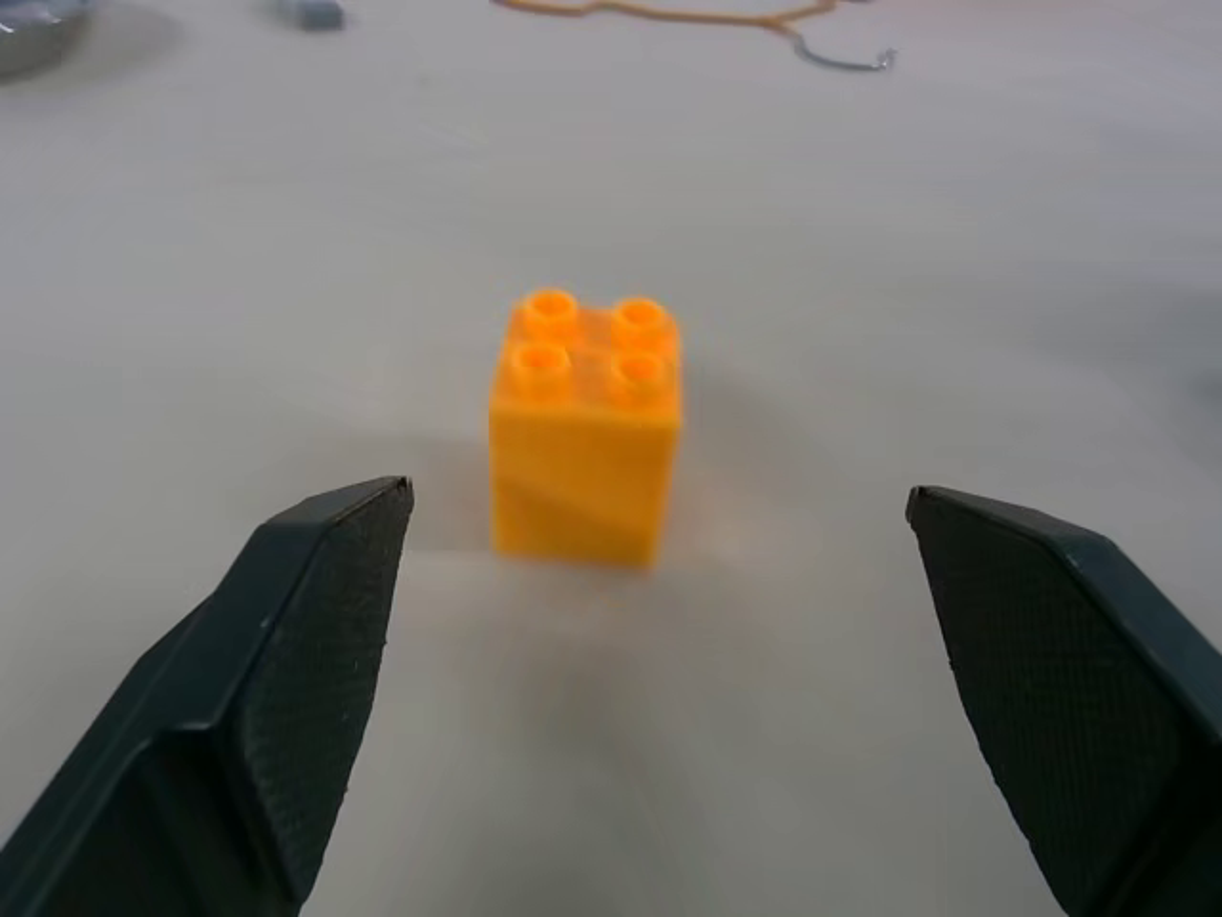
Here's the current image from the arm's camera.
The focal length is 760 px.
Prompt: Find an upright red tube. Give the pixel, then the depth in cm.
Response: Upright red tube not found

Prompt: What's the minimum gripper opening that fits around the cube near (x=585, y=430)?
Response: 3.3 cm

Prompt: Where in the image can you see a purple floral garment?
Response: Purple floral garment not found

